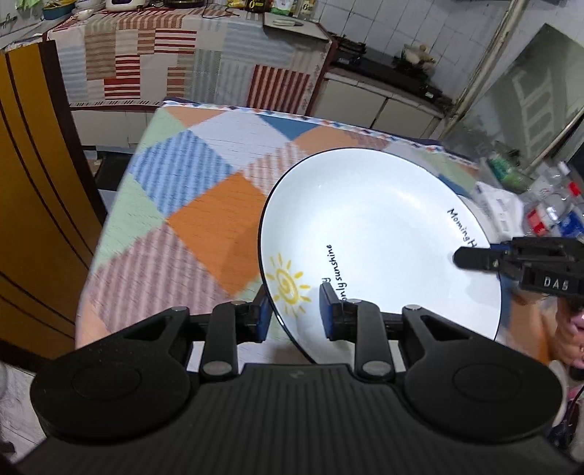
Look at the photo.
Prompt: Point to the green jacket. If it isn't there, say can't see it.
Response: can't see it

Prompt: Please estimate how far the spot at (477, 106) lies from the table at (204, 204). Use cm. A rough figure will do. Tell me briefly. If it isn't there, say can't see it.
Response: Somewhere around 123 cm.

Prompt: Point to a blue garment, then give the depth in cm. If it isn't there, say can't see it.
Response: can't see it

